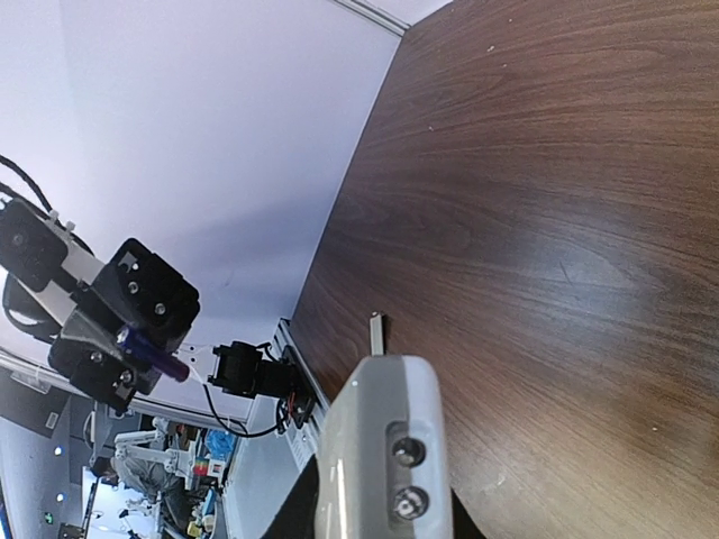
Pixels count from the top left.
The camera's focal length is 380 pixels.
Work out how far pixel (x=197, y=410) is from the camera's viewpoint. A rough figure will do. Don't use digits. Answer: seventy-nine centimetres
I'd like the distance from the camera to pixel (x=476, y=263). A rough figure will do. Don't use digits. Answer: thirty-five centimetres
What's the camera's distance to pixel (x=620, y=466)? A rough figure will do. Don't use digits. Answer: seventeen centimetres
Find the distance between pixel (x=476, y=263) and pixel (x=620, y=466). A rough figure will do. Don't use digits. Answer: twenty-two centimetres
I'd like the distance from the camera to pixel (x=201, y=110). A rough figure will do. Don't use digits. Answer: sixty-seven centimetres
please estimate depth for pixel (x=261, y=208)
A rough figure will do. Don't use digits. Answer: seventy-six centimetres
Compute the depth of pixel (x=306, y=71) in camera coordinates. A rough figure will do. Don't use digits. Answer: seventy-three centimetres
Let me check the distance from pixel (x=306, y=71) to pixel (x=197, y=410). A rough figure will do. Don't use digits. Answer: eighty centimetres
